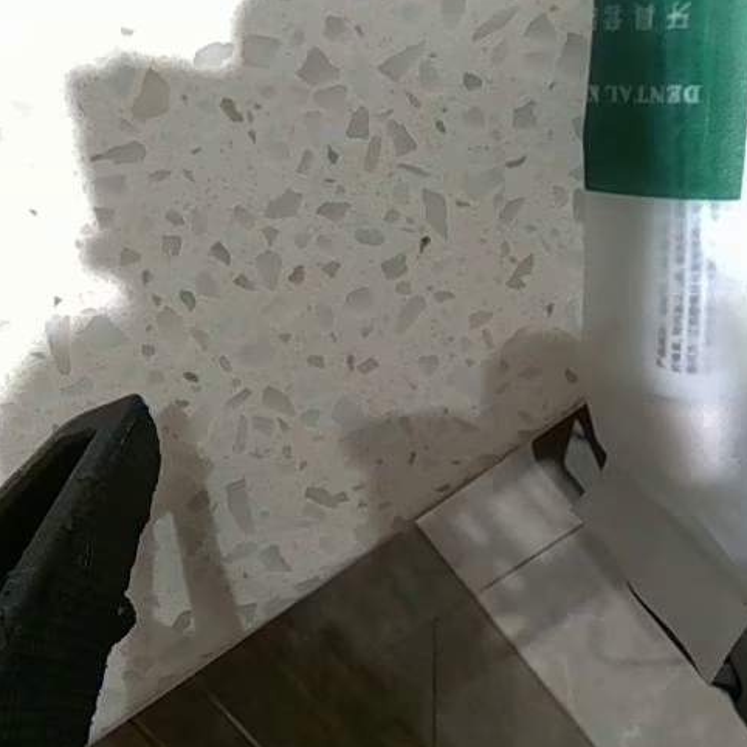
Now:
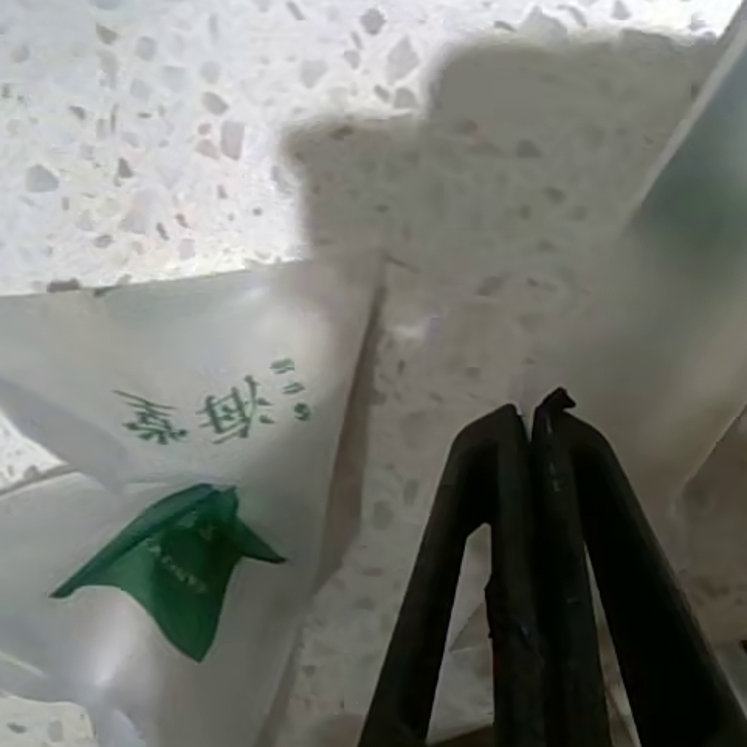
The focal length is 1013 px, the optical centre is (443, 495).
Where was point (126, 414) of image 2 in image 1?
out of view
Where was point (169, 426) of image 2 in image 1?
out of view
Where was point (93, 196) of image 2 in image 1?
out of view
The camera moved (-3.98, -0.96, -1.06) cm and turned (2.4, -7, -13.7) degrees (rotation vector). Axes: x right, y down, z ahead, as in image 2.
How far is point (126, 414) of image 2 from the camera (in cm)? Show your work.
In image 1: out of view, so can't triangulate
Depth ≈ 12.7 cm
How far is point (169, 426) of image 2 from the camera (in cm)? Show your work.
In image 1: out of view, so can't triangulate
Depth ≈ 12.9 cm
